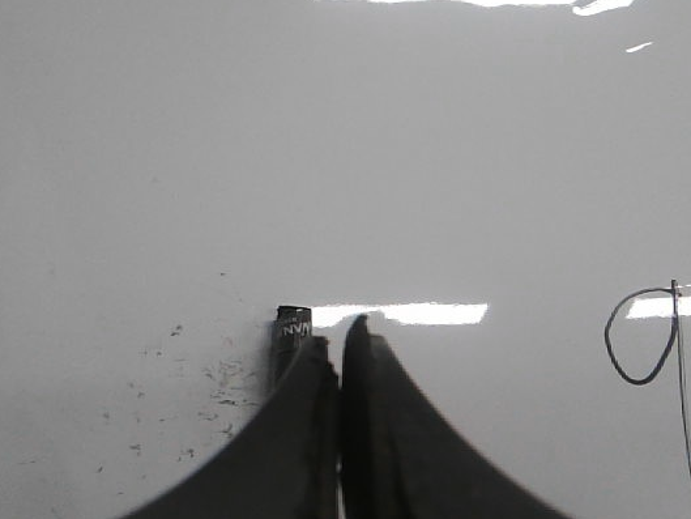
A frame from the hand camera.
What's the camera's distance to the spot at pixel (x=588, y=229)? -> approx. 42.4 cm
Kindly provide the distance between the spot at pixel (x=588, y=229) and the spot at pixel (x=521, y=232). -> approx. 4.6 cm
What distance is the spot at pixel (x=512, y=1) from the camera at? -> approx. 43.4 cm
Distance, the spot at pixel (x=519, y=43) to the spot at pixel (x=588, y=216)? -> approx. 12.5 cm
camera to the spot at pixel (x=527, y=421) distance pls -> approx. 40.4 cm
